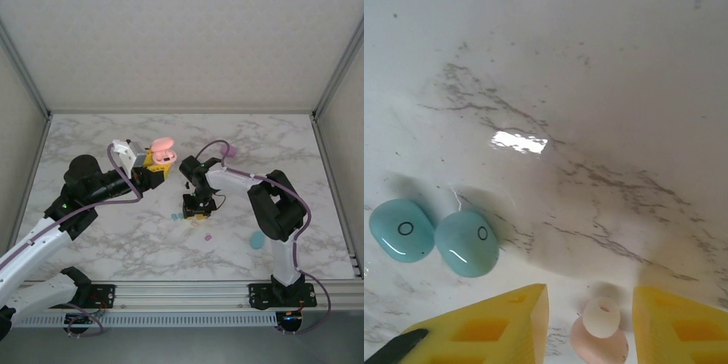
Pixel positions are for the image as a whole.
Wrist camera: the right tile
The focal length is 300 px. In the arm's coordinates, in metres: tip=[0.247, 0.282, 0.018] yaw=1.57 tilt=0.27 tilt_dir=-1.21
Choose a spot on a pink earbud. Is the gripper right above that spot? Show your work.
Pink earbud: at (598, 341)
Where the gripper would land: (597, 283)
Error right in the picture ≈ 0.003 m
Error up in the picture ≈ -0.020 m
Picture right, in the arm's axes = (cos(yaw), sin(yaw)) = (cos(1.57), sin(1.57)) = (0.001, 1.000)
Picture up, in the arm's axes = (-sin(yaw), cos(yaw)) = (-1.000, 0.001)
Move = error right × picture right + error up × picture up = 0.003 × (0.001, 1.000) + (-0.020) × (-1.000, 0.001) = (0.020, 0.003) m
Goal = tip + move = (0.247, 0.282) + (0.020, 0.003) = (0.267, 0.285) m
Length of the move = √(0.020² + 0.003²) = 0.02022 m
Lined up (within 0.02 m)? 0.02022 ≥ 0.02, so no
